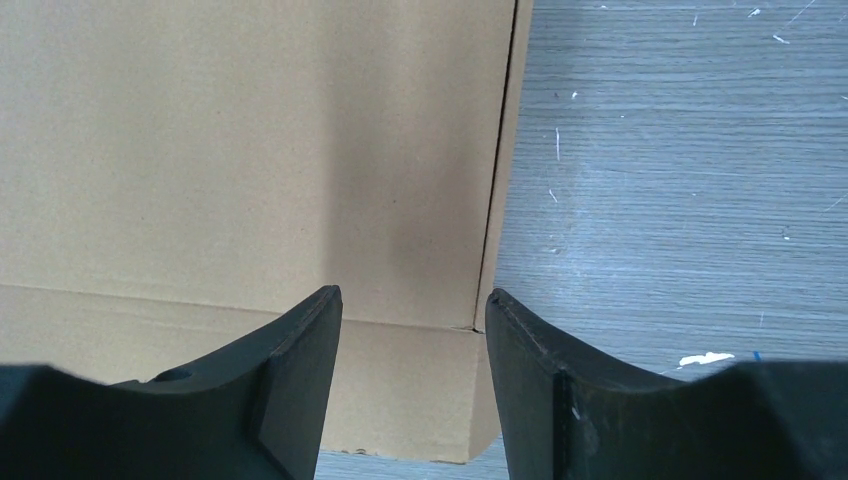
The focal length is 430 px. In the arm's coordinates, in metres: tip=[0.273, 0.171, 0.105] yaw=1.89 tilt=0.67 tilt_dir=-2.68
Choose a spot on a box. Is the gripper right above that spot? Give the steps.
Box: at (257, 145)
Going straight down, the gripper lands at: (418, 275)
Error right in the image ≈ -0.064 m
Error up in the image ≈ 0.052 m
Image right, in the arm's axes = (cos(yaw), sin(yaw)) = (cos(1.89), sin(1.89)) = (-0.314, 0.949)
Image up, in the arm's axes = (-sin(yaw), cos(yaw)) = (-0.949, -0.314)
Move = error right × image right + error up × image up = -0.064 × (-0.314, 0.949) + 0.052 × (-0.949, -0.314) = (-0.029, -0.077) m
New position = tip + move = (0.273, 0.171) + (-0.029, -0.077) = (0.244, 0.094) m
Distance to move = √((-0.029)² + (-0.077)²) = 0.082 m
Lined up (within 0.02 m)? 0.082 ≥ 0.02, so no
